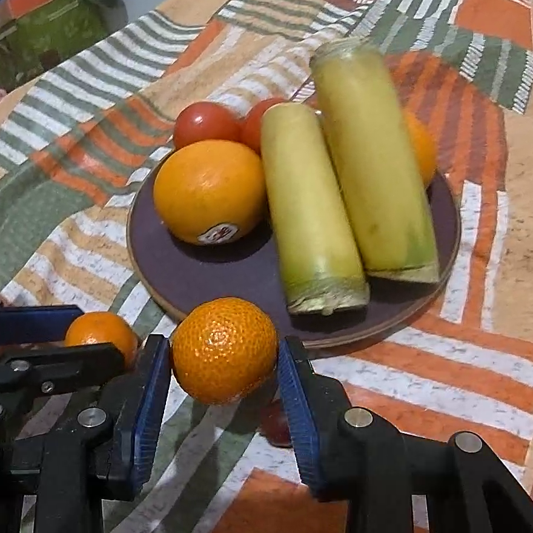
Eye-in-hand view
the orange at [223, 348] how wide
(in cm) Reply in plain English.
The orange at [223, 348] has a width of 3.5 cm.
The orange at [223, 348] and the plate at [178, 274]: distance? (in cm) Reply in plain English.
Going straight from the orange at [223, 348] to the plate at [178, 274] covers 8.6 cm.
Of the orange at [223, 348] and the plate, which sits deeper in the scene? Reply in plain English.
In this photo, of the orange at [223, 348] and the plate, the more distant one is the plate.
